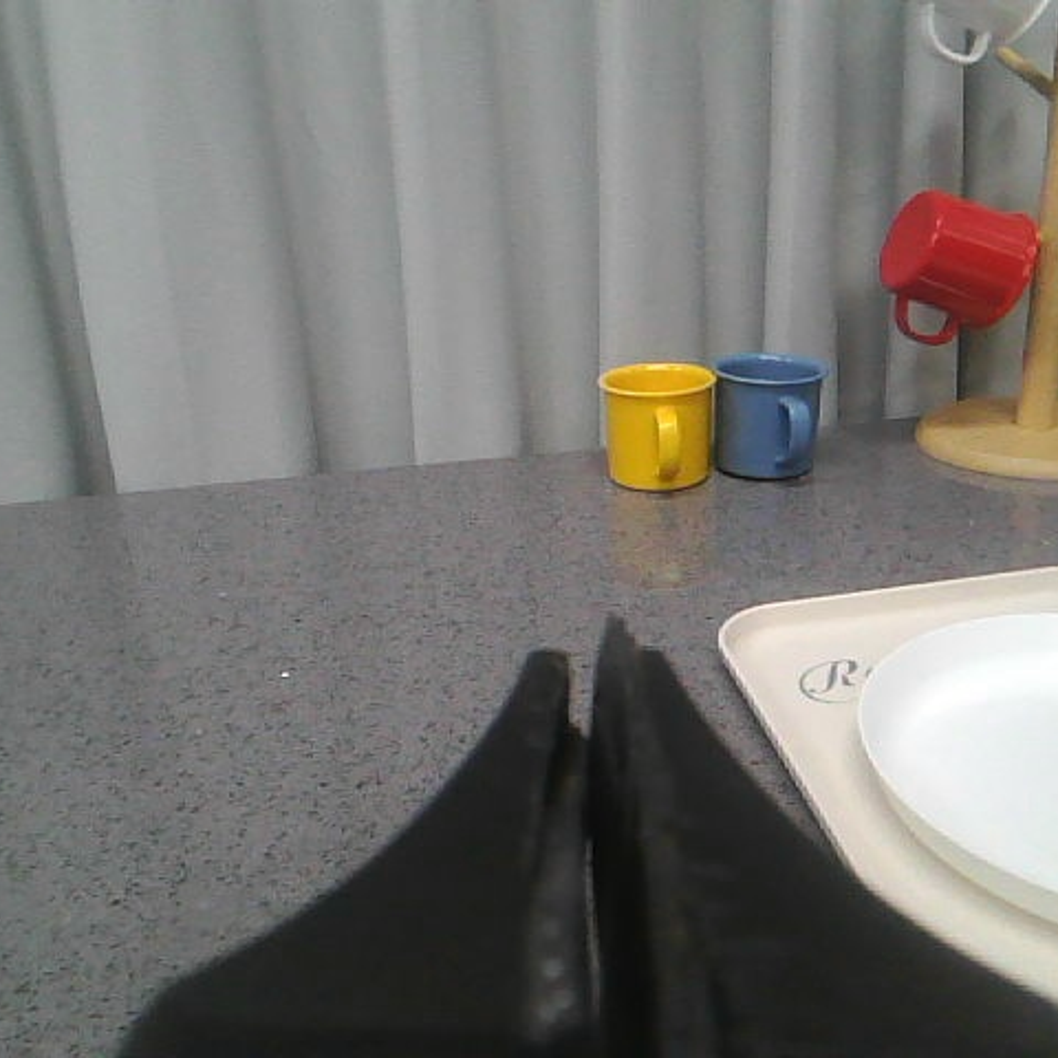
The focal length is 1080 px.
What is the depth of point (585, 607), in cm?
54.6
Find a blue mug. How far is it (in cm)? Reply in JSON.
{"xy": [768, 391], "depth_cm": 67.8}
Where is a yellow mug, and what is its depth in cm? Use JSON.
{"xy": [655, 402], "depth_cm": 66.4}
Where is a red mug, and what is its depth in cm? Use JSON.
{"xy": [959, 254], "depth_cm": 65.8}
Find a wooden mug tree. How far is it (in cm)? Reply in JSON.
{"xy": [1043, 435], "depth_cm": 73.1}
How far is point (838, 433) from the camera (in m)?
0.797
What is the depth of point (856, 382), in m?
0.819
